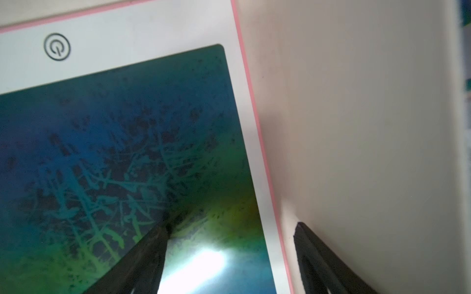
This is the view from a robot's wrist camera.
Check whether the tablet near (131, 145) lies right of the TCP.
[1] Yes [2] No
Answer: [2]
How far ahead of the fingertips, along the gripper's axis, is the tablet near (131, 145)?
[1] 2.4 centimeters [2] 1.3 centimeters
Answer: [1]
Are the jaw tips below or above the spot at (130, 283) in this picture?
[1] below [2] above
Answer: [2]
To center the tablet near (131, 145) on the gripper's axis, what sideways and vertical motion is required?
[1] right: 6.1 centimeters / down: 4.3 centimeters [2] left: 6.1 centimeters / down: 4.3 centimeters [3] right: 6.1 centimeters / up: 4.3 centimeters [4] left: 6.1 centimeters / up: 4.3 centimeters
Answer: [4]
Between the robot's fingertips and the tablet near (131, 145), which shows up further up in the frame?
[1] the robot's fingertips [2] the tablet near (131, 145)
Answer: [2]
